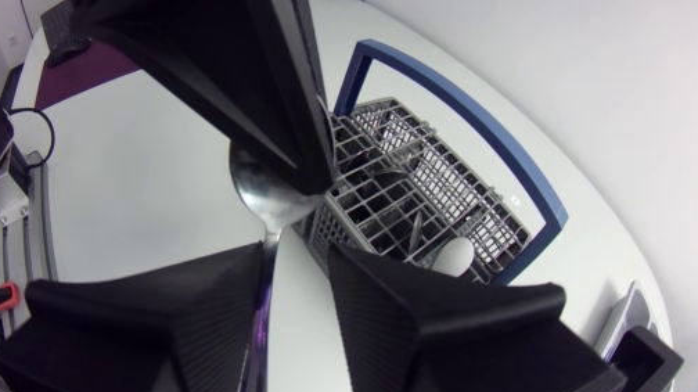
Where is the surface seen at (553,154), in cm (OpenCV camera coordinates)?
(44.4, -7.5, 57.1)

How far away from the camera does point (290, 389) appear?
0.258 metres

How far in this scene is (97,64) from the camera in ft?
1.503

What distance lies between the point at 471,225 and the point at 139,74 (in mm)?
593

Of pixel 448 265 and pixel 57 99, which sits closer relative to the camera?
pixel 448 265

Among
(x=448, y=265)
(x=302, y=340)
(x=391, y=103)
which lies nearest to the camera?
(x=448, y=265)

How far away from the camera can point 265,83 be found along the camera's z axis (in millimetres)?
74

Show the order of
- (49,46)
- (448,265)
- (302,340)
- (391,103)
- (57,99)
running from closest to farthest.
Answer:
(448,265) < (302,340) < (391,103) < (57,99) < (49,46)

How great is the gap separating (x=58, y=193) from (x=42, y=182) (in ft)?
0.107

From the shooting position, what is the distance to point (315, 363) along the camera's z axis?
0.279 m

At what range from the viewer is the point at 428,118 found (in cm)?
53.4

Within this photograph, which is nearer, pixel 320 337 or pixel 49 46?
pixel 320 337

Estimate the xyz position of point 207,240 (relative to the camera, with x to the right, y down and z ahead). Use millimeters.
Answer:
(-157, 53, 326)

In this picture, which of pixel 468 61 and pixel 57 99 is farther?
pixel 468 61

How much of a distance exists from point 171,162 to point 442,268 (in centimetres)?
35.5

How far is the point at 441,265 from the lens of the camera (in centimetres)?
21.9

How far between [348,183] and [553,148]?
22.08 inches

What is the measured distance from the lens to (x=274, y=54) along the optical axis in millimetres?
64

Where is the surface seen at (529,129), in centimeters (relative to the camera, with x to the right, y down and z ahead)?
(40.2, -13.2, 59.9)

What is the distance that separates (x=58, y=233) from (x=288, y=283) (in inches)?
11.96

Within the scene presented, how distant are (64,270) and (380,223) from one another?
359 mm

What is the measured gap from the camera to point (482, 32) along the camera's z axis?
24.56 inches

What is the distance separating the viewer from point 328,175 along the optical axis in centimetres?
9.0
